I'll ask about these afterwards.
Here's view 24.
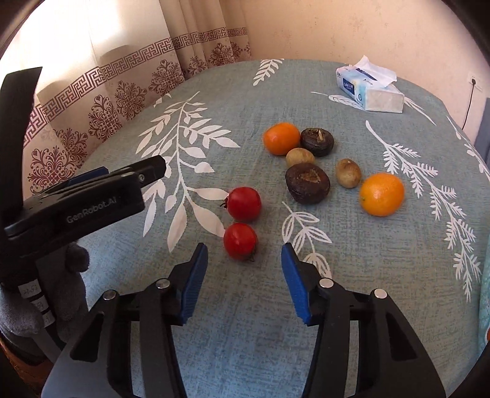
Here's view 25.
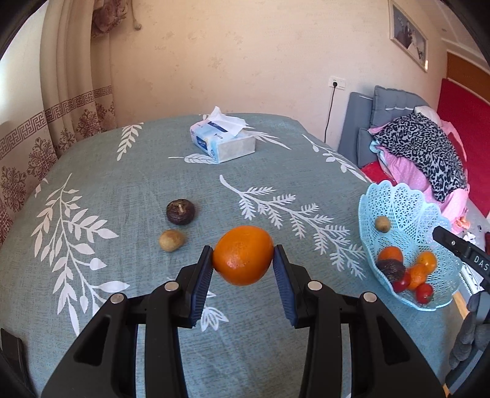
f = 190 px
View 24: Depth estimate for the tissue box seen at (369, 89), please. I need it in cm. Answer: ~20.5 cm
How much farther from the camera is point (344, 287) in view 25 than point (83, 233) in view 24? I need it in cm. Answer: 11.9 cm
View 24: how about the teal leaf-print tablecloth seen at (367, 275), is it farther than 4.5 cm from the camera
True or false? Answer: true
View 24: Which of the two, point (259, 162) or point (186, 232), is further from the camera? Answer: point (259, 162)
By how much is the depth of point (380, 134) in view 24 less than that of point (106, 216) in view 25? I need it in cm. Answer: 4.0 cm
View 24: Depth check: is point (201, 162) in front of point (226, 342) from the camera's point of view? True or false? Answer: false
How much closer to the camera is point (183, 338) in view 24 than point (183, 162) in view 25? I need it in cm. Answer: 24.5 cm
